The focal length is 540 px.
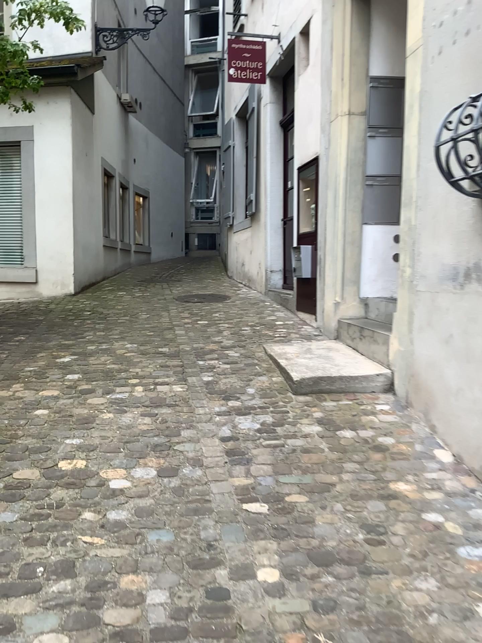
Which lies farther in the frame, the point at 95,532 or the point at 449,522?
the point at 449,522

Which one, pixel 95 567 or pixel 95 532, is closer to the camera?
pixel 95 567

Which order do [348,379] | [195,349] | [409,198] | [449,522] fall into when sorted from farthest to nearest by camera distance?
[195,349] > [348,379] > [409,198] > [449,522]

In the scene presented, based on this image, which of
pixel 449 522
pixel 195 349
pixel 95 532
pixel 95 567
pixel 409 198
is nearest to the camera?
pixel 95 567

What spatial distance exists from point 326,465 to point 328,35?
3.55m

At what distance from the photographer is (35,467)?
244 centimetres

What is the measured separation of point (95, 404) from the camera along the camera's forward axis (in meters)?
3.17

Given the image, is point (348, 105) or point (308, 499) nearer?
point (308, 499)

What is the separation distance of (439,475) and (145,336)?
289cm

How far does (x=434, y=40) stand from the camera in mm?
2902

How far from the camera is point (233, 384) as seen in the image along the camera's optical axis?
11.7 ft

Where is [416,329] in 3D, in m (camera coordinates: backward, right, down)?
(-3.12, 1.03, 0.09)

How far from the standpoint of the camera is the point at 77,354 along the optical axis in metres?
4.18

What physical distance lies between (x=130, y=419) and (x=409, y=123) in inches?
92.1

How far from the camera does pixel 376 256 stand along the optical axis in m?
4.63

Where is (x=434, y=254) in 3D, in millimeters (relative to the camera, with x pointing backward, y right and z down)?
(-2920, 1060, -331)

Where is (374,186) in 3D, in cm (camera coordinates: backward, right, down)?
(-461, 115, -111)

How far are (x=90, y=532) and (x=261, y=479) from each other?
786mm

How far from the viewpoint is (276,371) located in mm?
3807

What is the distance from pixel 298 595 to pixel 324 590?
0.09 metres

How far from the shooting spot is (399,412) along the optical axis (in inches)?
125

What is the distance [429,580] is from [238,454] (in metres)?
1.06

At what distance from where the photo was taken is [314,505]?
228 cm
